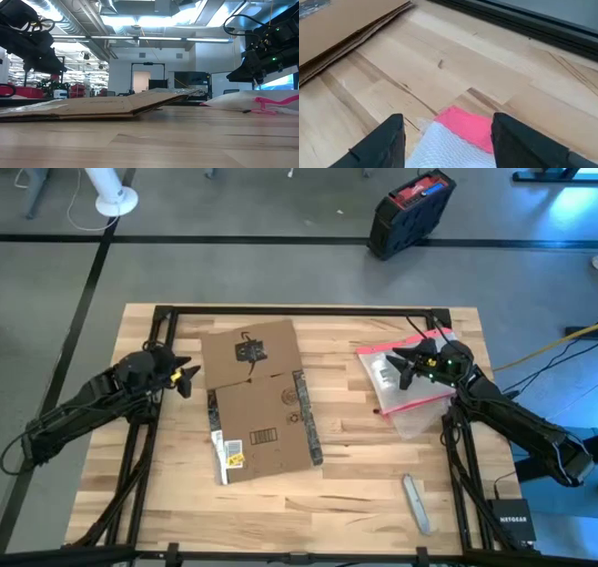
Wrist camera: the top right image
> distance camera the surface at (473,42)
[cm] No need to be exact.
34 cm
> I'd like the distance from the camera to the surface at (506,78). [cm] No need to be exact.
29 cm
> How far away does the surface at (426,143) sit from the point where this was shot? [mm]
211 mm
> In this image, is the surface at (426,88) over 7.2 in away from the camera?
Yes
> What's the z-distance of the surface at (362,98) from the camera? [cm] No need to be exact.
29 cm
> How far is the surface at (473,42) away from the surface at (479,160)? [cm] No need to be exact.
18 cm
